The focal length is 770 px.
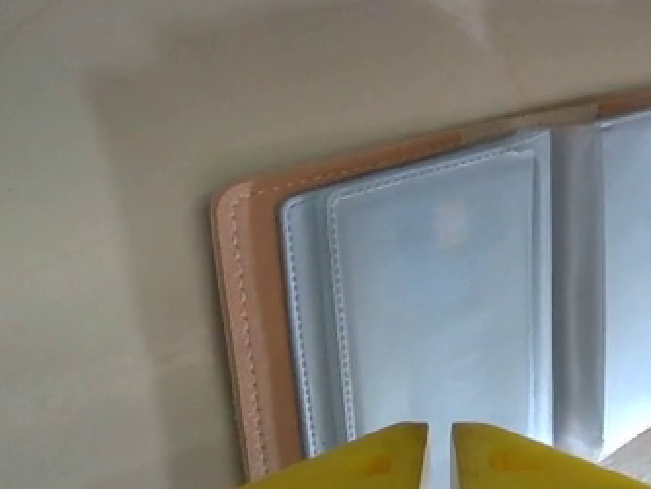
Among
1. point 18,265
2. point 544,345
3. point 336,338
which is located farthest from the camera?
point 544,345

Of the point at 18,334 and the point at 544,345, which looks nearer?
the point at 18,334

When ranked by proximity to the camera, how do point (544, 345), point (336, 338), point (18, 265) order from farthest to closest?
point (544, 345), point (336, 338), point (18, 265)

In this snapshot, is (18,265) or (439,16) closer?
(18,265)

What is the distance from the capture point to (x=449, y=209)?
0.537ft

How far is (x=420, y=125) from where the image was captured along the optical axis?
16.6 centimetres

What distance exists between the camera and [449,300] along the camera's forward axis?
0.558 feet

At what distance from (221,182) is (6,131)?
0.123 ft

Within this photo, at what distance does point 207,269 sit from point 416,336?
0.048 m

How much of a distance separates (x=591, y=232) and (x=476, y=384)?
0.047 m

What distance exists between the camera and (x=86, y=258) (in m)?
0.141

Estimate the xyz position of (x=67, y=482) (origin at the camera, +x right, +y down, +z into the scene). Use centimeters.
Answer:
(-4.7, 4.3, 15.2)

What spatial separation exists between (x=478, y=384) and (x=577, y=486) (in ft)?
0.359

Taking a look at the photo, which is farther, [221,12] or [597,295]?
[597,295]

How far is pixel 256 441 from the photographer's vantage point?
0.163 metres

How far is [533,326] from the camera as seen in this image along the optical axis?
0.607ft

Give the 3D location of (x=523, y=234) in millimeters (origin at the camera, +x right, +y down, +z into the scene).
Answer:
(46, -2, 175)

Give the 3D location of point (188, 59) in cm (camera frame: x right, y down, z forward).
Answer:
(-2.4, -3.3, 13.9)

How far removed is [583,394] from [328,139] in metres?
0.101

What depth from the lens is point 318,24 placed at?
0.486 feet

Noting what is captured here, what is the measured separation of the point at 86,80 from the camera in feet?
0.434

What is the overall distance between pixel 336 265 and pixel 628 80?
9.8 cm

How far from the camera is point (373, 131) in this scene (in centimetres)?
16.1
